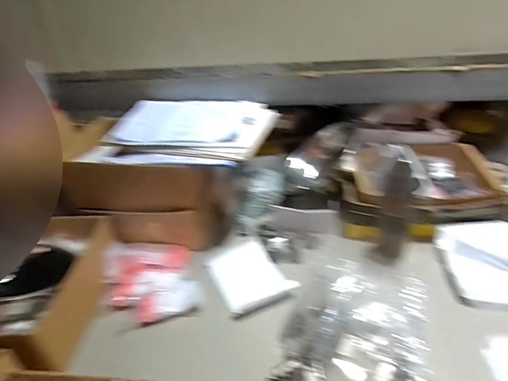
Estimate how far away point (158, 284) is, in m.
0.759
